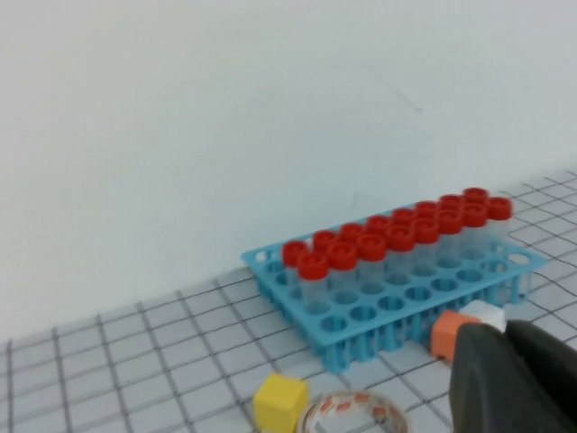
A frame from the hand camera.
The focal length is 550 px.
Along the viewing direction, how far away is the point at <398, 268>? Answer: approx. 55.2 cm
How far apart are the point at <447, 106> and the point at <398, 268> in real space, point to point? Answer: approx. 33.9 cm
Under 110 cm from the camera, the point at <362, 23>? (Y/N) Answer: Y
